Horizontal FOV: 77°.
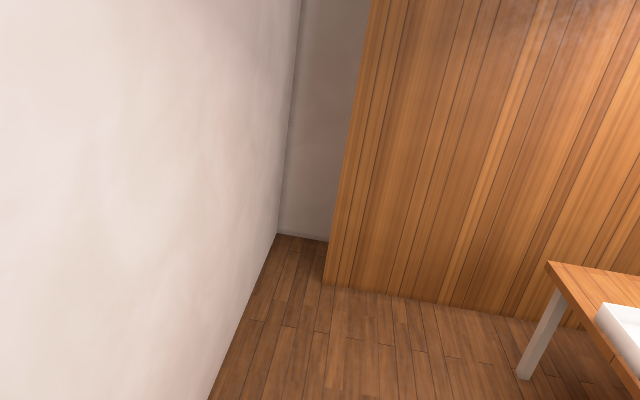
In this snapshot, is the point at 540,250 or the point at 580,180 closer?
the point at 580,180

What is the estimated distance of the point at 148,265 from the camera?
1.032 m

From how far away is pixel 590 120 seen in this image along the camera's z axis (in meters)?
2.203

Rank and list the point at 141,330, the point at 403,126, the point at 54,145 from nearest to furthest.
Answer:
the point at 54,145 → the point at 141,330 → the point at 403,126

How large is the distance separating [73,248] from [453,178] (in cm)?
213.3

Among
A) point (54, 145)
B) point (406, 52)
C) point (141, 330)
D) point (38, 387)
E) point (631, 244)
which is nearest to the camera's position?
point (54, 145)

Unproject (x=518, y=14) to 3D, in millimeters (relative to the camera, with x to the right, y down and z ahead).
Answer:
(1005, -939, 2027)

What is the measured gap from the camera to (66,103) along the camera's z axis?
0.634 m

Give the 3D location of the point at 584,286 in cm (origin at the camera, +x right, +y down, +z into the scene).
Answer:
(127.7, 41.8, 193.3)

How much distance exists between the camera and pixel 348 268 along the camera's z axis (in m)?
2.789

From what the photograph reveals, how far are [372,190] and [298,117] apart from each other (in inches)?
33.65

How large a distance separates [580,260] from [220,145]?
2391 millimetres

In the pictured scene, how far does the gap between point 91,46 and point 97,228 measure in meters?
0.334

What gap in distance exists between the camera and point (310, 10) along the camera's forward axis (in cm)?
264.3

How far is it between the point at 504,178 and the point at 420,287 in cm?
93.0

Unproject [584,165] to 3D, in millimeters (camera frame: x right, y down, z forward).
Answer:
(1527, -199, 2311)

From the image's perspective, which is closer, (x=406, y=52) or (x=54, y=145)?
(x=54, y=145)

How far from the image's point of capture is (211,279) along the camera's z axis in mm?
1645

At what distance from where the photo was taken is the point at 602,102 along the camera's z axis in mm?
2158

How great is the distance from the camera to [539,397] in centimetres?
222.5

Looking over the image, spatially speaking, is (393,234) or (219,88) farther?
(393,234)

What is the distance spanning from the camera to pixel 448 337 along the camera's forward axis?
255.1cm

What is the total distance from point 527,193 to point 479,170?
0.332m
